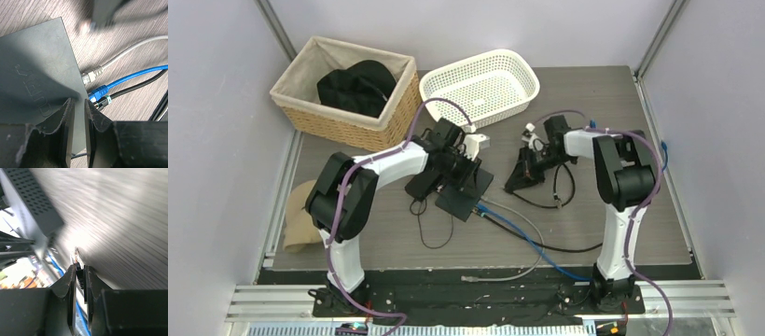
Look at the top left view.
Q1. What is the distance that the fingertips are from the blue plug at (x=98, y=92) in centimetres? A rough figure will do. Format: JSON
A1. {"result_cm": 4}

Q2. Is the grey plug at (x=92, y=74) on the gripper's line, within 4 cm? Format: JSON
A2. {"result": true}

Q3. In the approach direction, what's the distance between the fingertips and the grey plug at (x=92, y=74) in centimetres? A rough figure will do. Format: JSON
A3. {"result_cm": 3}

